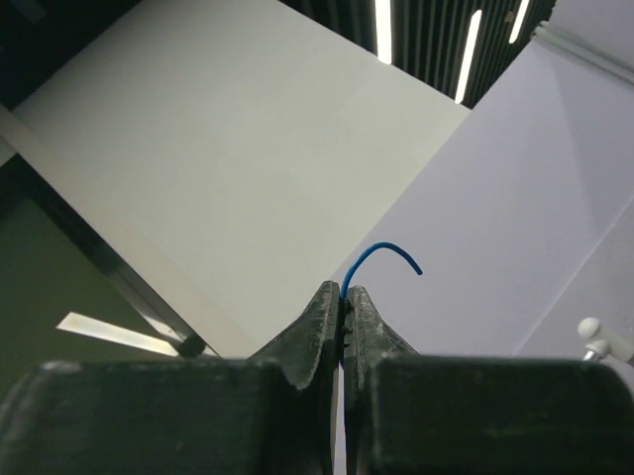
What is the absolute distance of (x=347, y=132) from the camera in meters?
1.062

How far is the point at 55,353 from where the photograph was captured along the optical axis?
3.341 feet

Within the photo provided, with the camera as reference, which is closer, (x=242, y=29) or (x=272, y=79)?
(x=272, y=79)

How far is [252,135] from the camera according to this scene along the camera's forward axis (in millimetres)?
1121

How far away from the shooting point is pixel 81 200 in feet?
3.789

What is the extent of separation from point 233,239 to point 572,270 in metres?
0.724

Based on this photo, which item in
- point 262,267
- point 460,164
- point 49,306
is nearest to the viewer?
point 460,164

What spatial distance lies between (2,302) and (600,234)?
52.83 inches

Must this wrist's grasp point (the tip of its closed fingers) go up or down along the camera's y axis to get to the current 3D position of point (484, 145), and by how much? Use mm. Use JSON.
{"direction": "up", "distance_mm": 218}

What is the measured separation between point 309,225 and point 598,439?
966mm

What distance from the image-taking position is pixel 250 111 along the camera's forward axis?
1150 mm

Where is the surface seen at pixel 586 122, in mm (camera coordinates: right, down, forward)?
(571, -244, 861)

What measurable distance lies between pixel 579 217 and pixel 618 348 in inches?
15.11

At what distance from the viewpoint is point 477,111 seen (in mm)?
935

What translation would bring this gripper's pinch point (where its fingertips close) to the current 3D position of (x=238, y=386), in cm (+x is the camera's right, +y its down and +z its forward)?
(-1.4, -0.7, -11.5)

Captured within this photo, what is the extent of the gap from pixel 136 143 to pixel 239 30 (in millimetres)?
444

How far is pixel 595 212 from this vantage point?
79.6 cm

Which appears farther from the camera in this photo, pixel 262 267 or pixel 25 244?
pixel 25 244

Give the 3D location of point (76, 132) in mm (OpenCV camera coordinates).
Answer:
(-674, -298, 1248)

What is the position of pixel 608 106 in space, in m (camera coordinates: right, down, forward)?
(0.619, -0.279, 0.860)

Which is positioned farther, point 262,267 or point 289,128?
point 289,128

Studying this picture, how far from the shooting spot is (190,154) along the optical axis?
113.9 cm

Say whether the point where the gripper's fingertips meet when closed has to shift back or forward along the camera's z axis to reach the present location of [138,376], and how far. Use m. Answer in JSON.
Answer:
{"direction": "back", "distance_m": 0.114}

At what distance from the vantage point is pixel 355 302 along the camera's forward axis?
121mm

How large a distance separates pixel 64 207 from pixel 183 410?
1.279m

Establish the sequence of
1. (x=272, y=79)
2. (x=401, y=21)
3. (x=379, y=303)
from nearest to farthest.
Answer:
(x=379, y=303)
(x=272, y=79)
(x=401, y=21)

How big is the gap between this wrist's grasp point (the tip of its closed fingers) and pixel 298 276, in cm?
81.1
